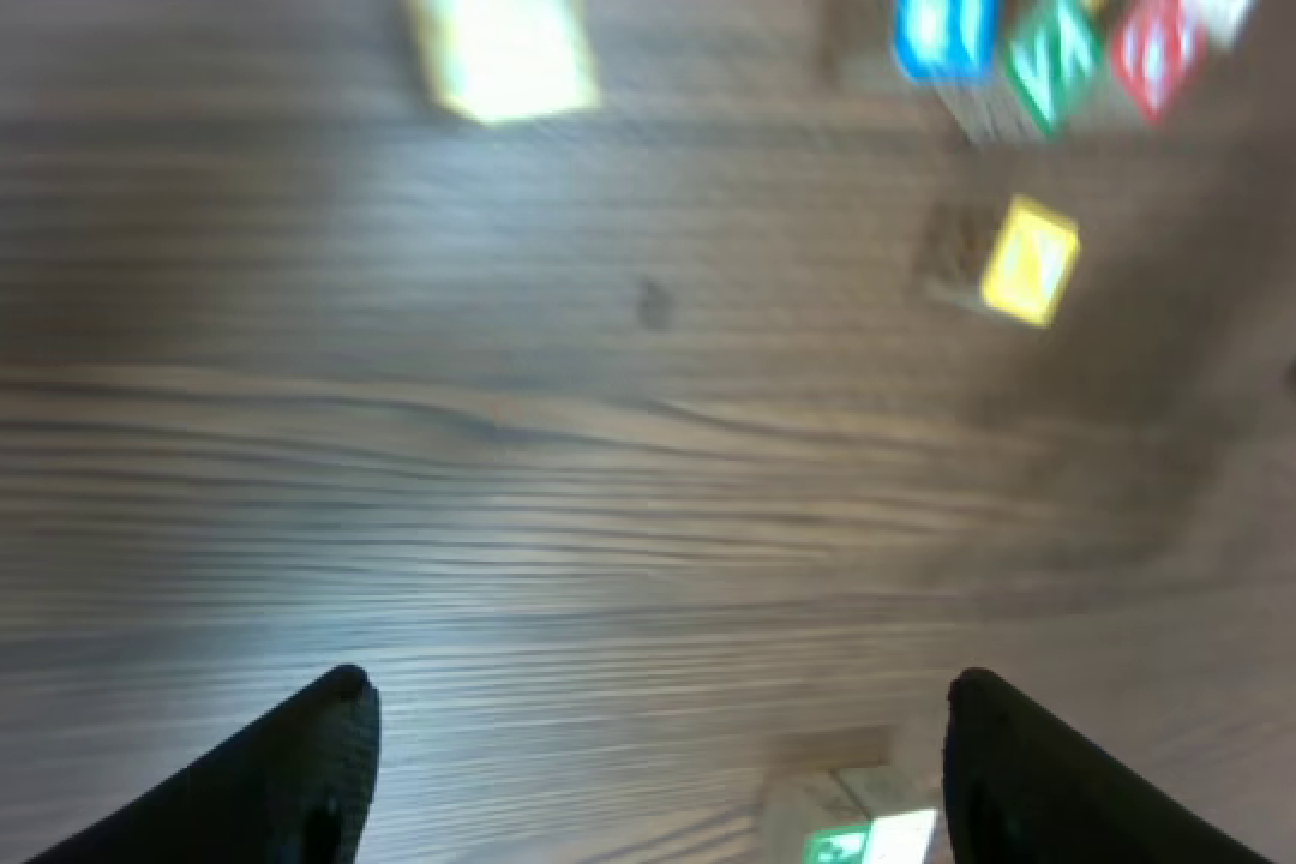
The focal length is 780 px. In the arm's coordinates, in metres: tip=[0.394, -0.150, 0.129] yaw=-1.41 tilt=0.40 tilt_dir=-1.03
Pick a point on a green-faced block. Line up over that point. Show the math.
Green-faced block: pixel (1057, 46)
Spot straight below the gripper: (466, 411)
Offset right in the image: about 0.164 m
Offset up in the image: about 0.099 m
Image right, in the arm's axes = (cos(yaw), sin(yaw)) = (cos(-1.41), sin(-1.41)) = (0.160, -0.987)
Image up, in the arm's axes = (-sin(yaw), cos(yaw)) = (0.987, 0.160)
Move = offset right * image right + offset up * image up = 0.164 * (0.160, -0.987) + 0.099 * (0.987, 0.160) = (0.124, -0.146) m
New position = tip + move = (0.394, -0.150) + (0.124, -0.146) = (0.518, -0.296) m
Length of the move = sqrt(0.124^2 + (-0.146)^2) = 0.192 m
Lined up already (within 0.02 m)? 0.192 >= 0.02, so no
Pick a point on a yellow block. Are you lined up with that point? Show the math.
Yellow block: pixel (1035, 253)
Spot straight below the gripper: (466, 411)
Offset right in the image: about 0.167 m
Offset up in the image: about 0.043 m
Image right, in the arm's axes = (cos(yaw), sin(yaw)) = (cos(-1.41), sin(-1.41)) = (0.160, -0.987)
Image up, in the arm's axes = (-sin(yaw), cos(yaw)) = (0.987, 0.160)
Move = offset right * image right + offset up * image up = 0.167 * (0.160, -0.987) + 0.043 * (0.987, 0.160) = (0.069, -0.158) m
New position = tip + move = (0.394, -0.150) + (0.069, -0.158) = (0.463, -0.308) m
Length of the move = sqrt(0.069^2 + (-0.158)^2) = 0.172 m
Lined up (within 0.02 m)? 0.172 >= 0.02, so no
